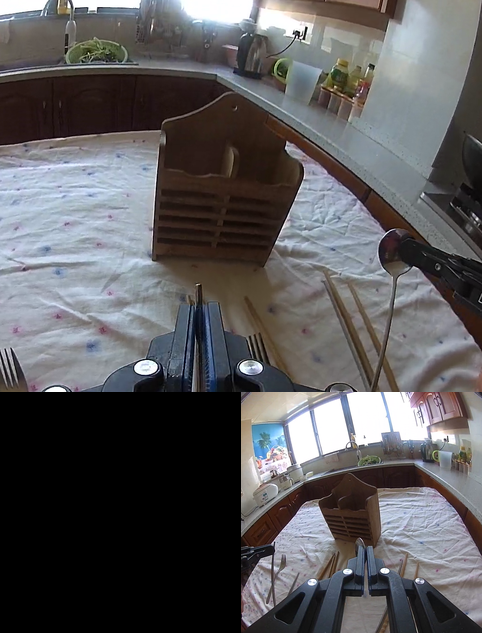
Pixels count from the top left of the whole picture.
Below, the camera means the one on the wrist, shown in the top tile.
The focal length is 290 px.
Question: Which of these is closer to the viewer: the fork at <10, 381> or the holder at <225, 209>?
Answer: The fork, it seems.

Question: How far does the spoon at <391, 252> lie from the point of view of this shot in inches?
Answer: Maybe 8.4 inches.

Question: What depth would a depth sensor at the camera report for point <380, 134> in inches?
Answer: Close to 37.3 inches.

Question: For point <385, 371> and point <285, 256>, whose distance to the camera is larger?
Answer: The more distant is point <285, 256>.

Question: At what distance from the camera does point <130, 212> appear in inches?
Answer: Close to 15.0 inches.

Question: What's the camera's distance to point <164, 380> in inches?
Answer: It's about 2.7 inches away.

